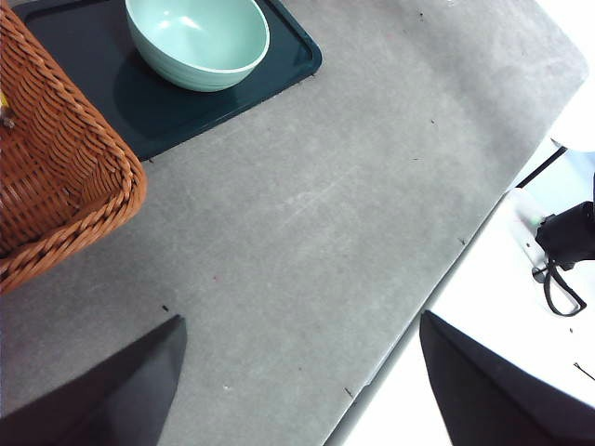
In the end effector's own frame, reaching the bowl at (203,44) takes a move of 10.0 cm left, 9.0 cm up and 34.2 cm forward.
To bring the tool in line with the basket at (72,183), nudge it left.
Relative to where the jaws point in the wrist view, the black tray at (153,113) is 3.2 cm up.
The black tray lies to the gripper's left.
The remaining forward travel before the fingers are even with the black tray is 26.8 cm.
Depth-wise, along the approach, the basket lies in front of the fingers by 18.4 cm.
